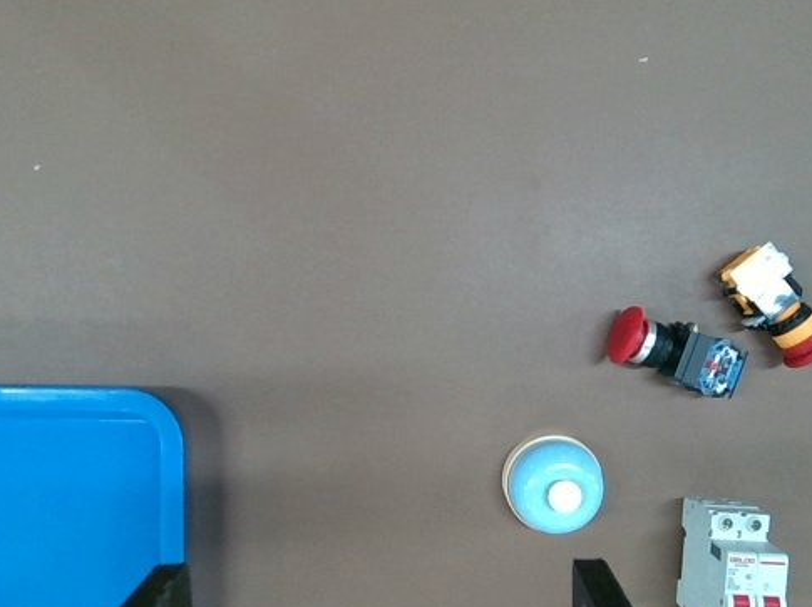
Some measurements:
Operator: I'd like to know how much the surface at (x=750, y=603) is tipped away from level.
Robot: 10°.
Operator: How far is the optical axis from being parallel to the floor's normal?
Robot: 2°.
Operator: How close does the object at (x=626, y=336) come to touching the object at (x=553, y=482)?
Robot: 6 cm.
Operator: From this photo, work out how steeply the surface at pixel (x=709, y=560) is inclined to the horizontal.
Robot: 89°.
